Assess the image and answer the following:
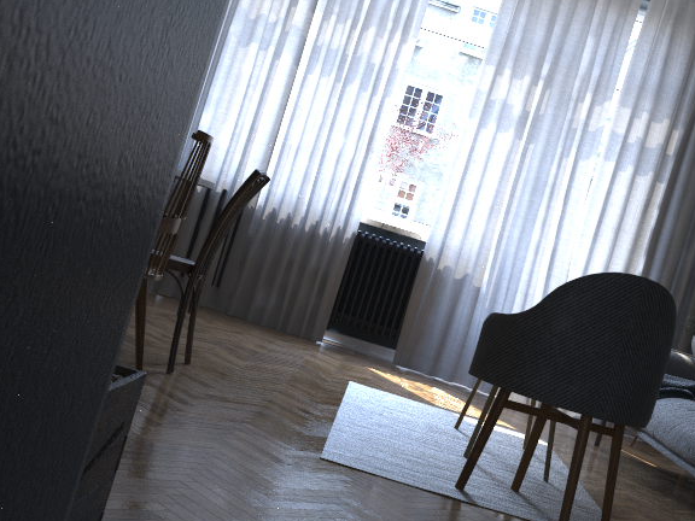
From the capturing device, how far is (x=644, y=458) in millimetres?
5677

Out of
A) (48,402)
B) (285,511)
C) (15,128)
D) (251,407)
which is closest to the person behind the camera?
(15,128)

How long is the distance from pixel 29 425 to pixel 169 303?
5426 millimetres

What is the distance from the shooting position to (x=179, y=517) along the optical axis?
89.0 inches

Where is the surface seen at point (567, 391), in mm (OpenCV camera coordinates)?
(669, 399, 3216)

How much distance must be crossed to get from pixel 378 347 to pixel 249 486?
13.8 ft

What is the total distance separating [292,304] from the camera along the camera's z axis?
6.72 metres

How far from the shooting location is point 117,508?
2.21 meters

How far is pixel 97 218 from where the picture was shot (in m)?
1.05

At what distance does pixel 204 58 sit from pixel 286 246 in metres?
5.40

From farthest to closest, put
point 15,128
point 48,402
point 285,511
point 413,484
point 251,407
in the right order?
point 251,407 > point 413,484 > point 285,511 > point 48,402 > point 15,128

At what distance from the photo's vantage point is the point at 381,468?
3354 mm

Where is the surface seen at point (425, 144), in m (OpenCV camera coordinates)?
(0.51, -0.76, 6.94)

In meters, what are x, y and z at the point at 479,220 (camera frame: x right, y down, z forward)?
(0.82, -0.25, 6.63)

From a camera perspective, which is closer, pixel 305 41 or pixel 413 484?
pixel 413 484

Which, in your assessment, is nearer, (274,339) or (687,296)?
(274,339)

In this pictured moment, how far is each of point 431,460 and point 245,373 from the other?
109cm

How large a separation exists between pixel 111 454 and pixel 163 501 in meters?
0.55

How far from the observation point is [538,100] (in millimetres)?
6596

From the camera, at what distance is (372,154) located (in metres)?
6.66

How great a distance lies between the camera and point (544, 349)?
324cm

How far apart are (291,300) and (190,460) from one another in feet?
13.0

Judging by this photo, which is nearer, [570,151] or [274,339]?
[274,339]
